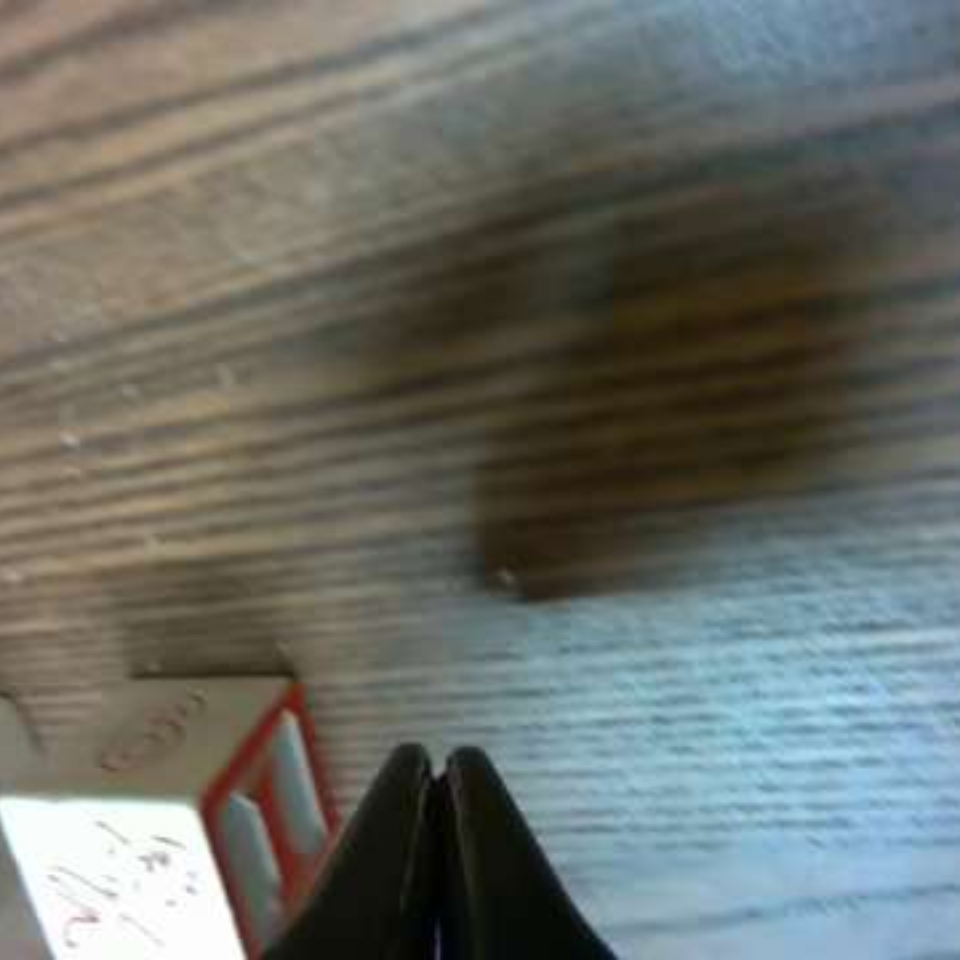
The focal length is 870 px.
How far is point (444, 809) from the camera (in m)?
0.081
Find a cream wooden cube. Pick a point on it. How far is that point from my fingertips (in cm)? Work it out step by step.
Where the fingertips would meet: pixel (433, 794), depth ≈ 9.5 cm
Cream wooden cube: pixel (166, 822), depth ≈ 10.3 cm
Forward = object depth − fingertip depth = 10.3 − 9.5 = 0.8 cm
Right of the fingertips ≈ -3.2 cm
Down from the fingertips ≈ 0.7 cm
Distance = √(forward² + right² + down²) = √(0.8² + (-3.2)² + 0.7²) = 3.4 cm
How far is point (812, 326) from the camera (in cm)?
9.5
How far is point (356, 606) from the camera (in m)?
0.122
